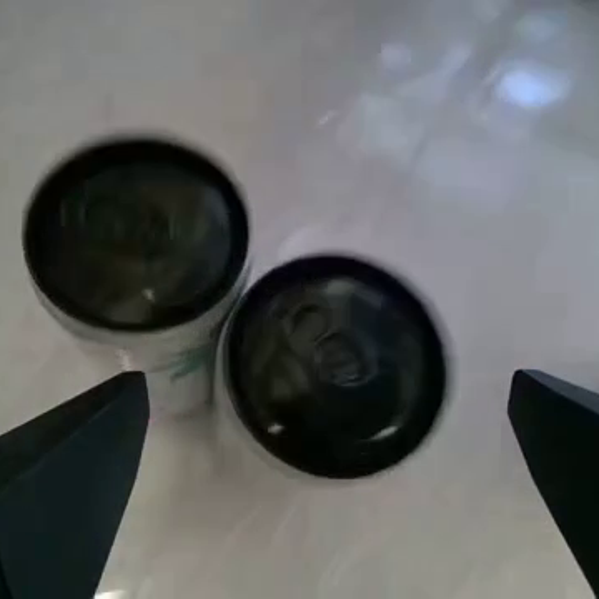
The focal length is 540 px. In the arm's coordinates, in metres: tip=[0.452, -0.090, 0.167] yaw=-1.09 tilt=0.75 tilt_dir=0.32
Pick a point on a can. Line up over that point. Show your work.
Can: pixel (135, 218)
Going straight down, the gripper lands at: (321, 405)
Error right in the image ~ -0.046 m
Error up in the image ~ 0.044 m
Image right, in the arm's axes = (cos(yaw), sin(yaw)) = (cos(-1.09), sin(-1.09)) = (0.462, -0.887)
Image up, in the arm's axes = (-sin(yaw), cos(yaw)) = (0.887, 0.462)
Move = error right * image right + error up * image up = -0.046 * (0.462, -0.887) + 0.044 * (0.887, 0.462) = (0.018, 0.061) m
Goal = tip + move = (0.452, -0.090) + (0.018, 0.061) = (0.470, -0.029) m
Distance to move = sqrt(0.018**2 + 0.061**2) = 0.064 m
Lined up to begin with (within 0.02 m)? 0.064 >= 0.02, so no
